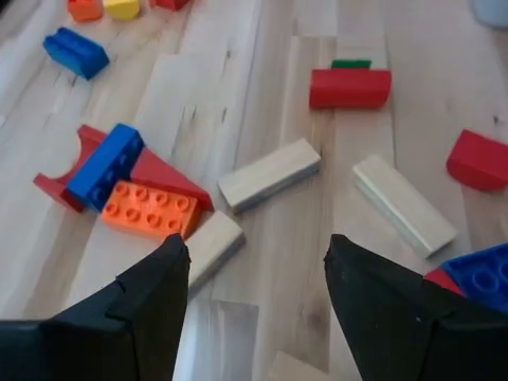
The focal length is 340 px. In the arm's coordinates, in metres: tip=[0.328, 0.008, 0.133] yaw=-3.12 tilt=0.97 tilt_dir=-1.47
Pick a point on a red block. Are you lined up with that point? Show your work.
Red block: pixel (483, 160)
Spot straight below the gripper: (265, 340)
Gap right in the picture ~ 0.153 m
Gap up in the picture ~ 0.102 m
Picture right, in the arm's axes = (cos(yaw), sin(yaw)) = (cos(-3.12), sin(-3.12)) = (-1.000, -0.022)
Picture up, in the arm's axes = (-sin(yaw), cos(yaw)) = (0.022, -1.000)
Move = gap right * picture right + gap up * picture up = 0.153 * (-1.000, -0.022) + 0.102 * (0.022, -1.000) = (-0.151, -0.105) m
Goal = tip + move = (0.328, 0.008) + (-0.151, -0.105) = (0.177, -0.097) m
Distance to move = sqrt((-0.151)**2 + (-0.105)**2) = 0.184 m
Lined up (within 0.02 m)? 0.184 >= 0.02, so no
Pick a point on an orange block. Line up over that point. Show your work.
Orange block: pixel (147, 211)
Spot straight below the gripper: (265, 340)
Gap right in the picture ~ -0.075 m
Gap up in the picture ~ 0.082 m
Picture right, in the arm's axes = (cos(yaw), sin(yaw)) = (cos(-3.12), sin(-3.12)) = (-1.000, -0.022)
Picture up, in the arm's axes = (-sin(yaw), cos(yaw)) = (0.022, -1.000)
Move = gap right * picture right + gap up * picture up = -0.075 * (-1.000, -0.022) + 0.082 * (0.022, -1.000) = (0.077, -0.080) m
Goal = tip + move = (0.328, 0.008) + (0.077, -0.080) = (0.405, -0.072) m
Distance to move = sqrt(0.077**2 + (-0.080)**2) = 0.111 m
Lined up to begin with (within 0.02 m)? 0.111 >= 0.02, so no
